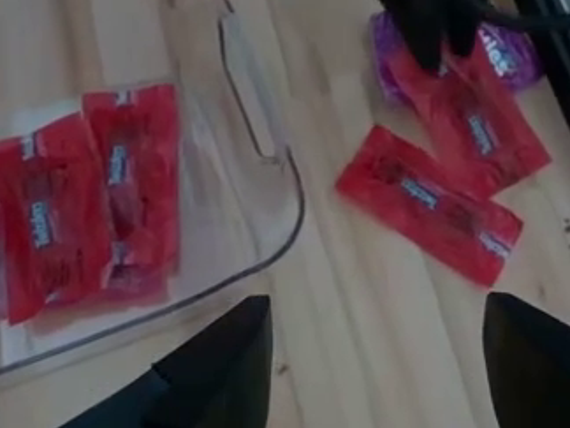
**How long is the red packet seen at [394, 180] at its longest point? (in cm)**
Roughly 11.1 centimeters at its longest.

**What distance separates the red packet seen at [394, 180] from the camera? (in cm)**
It's about 35.2 centimeters away.

